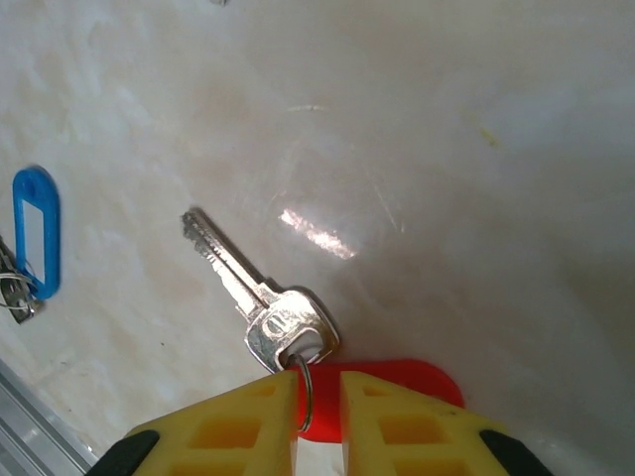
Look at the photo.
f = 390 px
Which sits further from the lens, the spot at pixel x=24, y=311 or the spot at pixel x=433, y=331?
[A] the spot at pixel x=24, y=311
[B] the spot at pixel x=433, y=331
A
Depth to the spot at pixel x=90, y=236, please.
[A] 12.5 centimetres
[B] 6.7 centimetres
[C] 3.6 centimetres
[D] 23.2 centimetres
A
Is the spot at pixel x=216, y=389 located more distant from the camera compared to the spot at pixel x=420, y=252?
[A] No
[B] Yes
B
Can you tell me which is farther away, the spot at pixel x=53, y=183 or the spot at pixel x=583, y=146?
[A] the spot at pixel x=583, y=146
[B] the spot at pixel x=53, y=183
B
